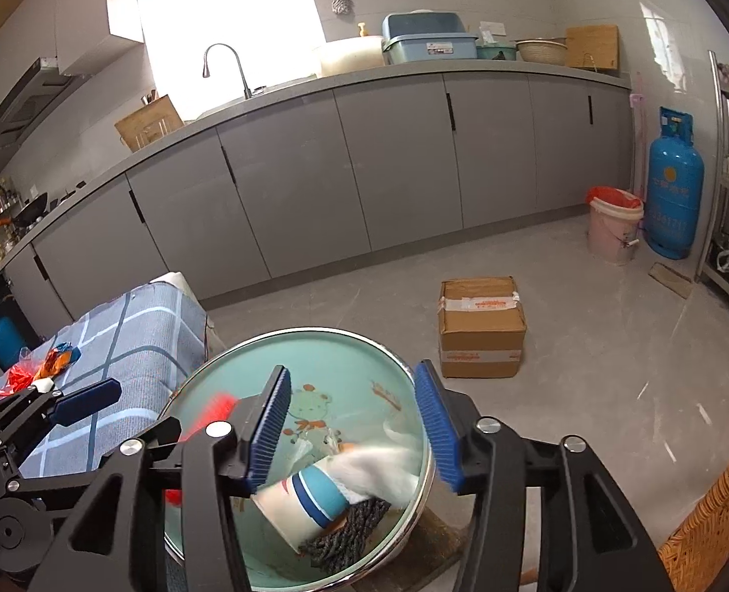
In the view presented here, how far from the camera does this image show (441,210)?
118.5cm

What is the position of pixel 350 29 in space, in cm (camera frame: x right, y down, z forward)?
(-5.0, -135.7, 113.3)

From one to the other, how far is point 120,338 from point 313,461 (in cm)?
30.2

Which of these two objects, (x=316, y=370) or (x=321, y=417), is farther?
(x=321, y=417)

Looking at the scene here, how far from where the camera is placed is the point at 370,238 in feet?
3.974

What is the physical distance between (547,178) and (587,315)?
2.297ft

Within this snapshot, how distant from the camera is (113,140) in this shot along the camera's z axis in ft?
3.798

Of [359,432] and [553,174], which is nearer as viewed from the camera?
[359,432]

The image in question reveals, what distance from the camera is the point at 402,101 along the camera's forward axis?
923mm

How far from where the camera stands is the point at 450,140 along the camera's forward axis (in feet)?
3.365

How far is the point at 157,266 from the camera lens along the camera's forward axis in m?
1.102

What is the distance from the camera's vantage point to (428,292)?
1092mm

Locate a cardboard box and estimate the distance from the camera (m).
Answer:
(481,327), 0.669 m

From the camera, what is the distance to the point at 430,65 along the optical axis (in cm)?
84.3

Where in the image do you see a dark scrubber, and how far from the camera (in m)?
(349,534), 0.194 m

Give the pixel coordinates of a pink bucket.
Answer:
(613, 225)

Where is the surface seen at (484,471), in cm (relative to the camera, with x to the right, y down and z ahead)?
(3.0, 4.4, 6.4)

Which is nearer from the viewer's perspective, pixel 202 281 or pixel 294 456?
pixel 294 456

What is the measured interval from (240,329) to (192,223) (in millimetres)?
460

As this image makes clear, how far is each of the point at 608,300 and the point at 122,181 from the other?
1.859 m
